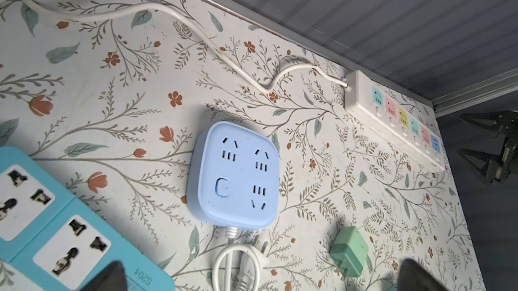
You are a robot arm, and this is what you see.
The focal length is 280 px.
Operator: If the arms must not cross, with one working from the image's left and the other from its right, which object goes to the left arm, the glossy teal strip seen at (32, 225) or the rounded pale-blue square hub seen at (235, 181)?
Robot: the glossy teal strip
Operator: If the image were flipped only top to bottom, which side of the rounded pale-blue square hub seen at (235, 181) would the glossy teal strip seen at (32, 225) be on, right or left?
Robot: left
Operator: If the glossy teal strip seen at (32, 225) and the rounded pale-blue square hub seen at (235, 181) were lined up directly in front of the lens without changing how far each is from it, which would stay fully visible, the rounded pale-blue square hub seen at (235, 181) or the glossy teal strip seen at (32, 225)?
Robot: the glossy teal strip
